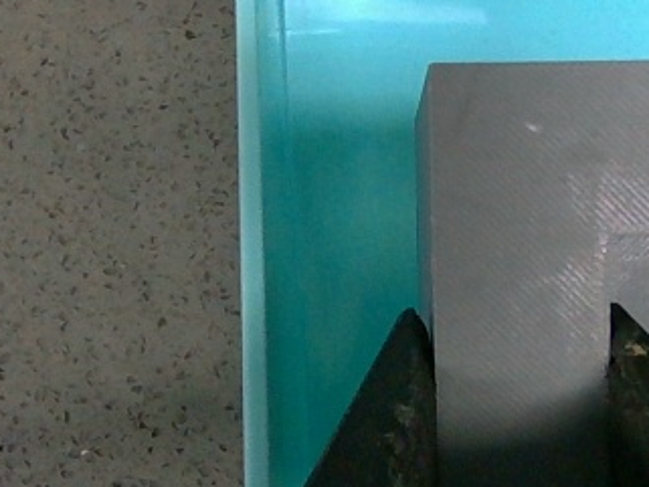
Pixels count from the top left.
The point at (484,336) is less than 0.2 meters from camera, true?

yes

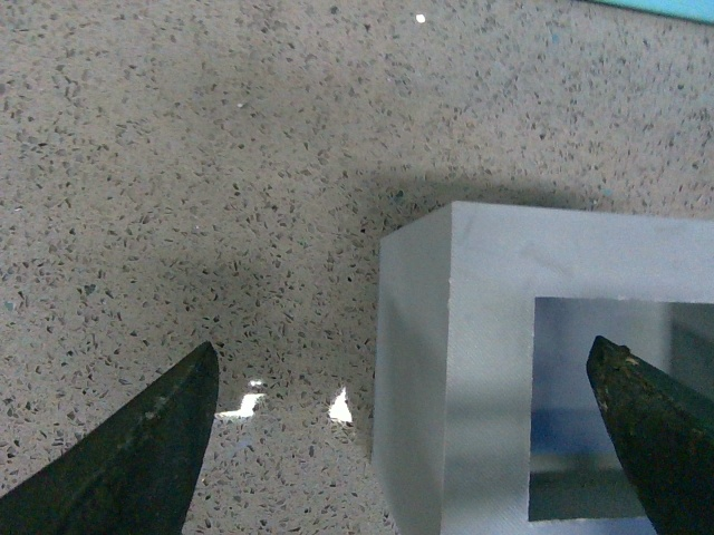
The point at (627,233) is less than 0.056 meters from camera, true?

no

